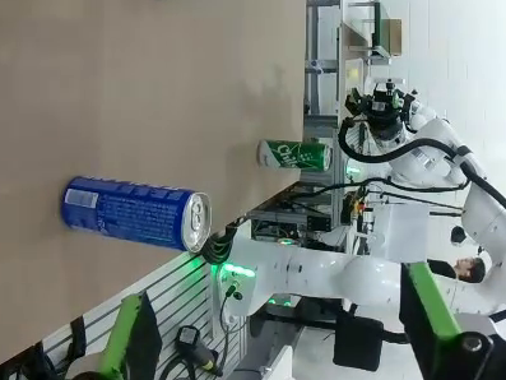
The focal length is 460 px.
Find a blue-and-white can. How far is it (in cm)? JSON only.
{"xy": [168, 217], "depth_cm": 35.8}
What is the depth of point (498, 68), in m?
3.325
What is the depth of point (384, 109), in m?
1.040
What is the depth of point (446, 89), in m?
3.560
